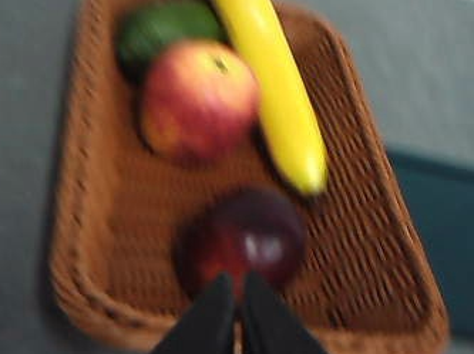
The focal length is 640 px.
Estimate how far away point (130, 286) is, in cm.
33.2
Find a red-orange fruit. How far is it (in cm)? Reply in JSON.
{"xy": [197, 98], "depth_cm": 35.7}
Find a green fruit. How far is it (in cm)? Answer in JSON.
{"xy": [167, 26], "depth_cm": 40.5}
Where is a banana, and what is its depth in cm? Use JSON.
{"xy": [259, 50], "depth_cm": 42.2}
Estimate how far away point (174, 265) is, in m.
0.340
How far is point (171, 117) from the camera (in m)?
0.363
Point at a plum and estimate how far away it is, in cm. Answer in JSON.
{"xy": [245, 239], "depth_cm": 30.9}
